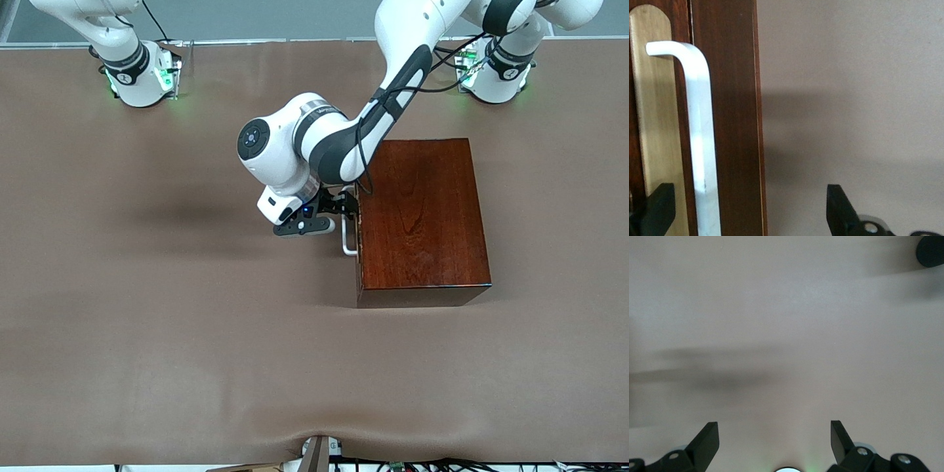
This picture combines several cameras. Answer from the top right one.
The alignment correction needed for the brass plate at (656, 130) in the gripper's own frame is 5.2 centimeters to the left and 4.6 centimeters up.
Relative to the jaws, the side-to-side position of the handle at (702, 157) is 2.4 centimeters to the left.
